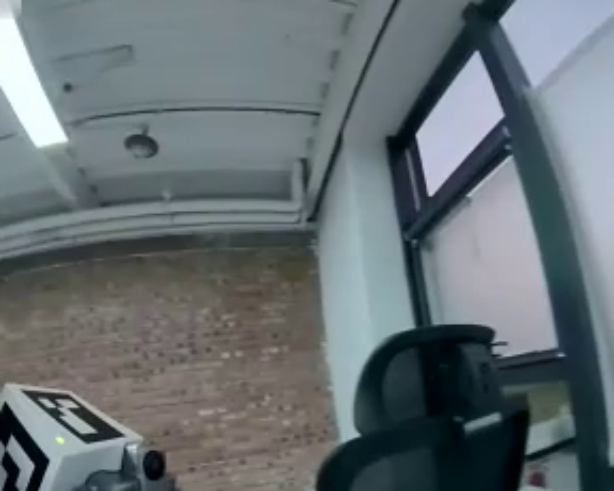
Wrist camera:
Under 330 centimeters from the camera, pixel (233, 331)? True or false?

true

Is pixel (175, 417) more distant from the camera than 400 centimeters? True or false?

false

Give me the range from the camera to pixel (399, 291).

Close to 165 centimeters.

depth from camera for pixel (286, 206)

264 centimeters.

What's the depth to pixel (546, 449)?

That's 78 centimeters.

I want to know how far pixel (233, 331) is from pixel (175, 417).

About 78 centimeters.

